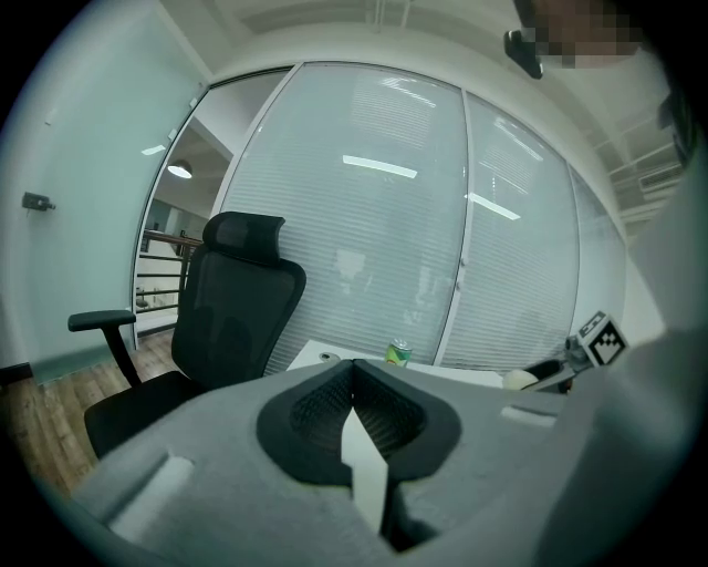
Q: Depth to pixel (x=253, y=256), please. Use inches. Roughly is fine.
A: About 20 inches.
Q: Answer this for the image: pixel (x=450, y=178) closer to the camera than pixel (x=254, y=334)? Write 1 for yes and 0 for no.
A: 0
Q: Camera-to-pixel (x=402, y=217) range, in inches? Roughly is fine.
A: About 24 inches.
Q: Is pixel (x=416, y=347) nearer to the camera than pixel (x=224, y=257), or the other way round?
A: Pixel (x=224, y=257).
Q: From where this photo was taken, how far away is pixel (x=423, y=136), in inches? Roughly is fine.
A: About 24 inches.
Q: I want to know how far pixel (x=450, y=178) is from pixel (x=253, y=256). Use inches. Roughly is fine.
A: About 33 inches.
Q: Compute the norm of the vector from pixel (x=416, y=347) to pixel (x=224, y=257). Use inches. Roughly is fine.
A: About 32 inches.
